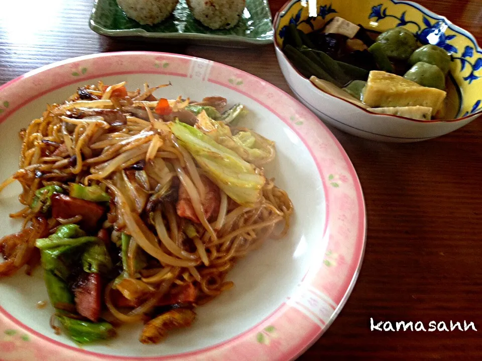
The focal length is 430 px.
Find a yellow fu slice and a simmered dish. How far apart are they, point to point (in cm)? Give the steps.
Yellow fu slice: pixel (399, 92), depth: about 28.0 cm
Simmered dish: pixel (375, 69), depth: about 33.3 cm
Difference in the image plane: about 2.9 cm
Depth difference = 33.3 - 28.0 = 5.3 cm
Straight-line distance = sqrt(difference in the image plane^2 + depth difference^2) = sqrt(2.9^2 + 5.3^2) = 6.0 cm
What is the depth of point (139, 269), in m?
0.221
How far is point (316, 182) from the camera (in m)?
0.259
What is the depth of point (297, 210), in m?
0.257
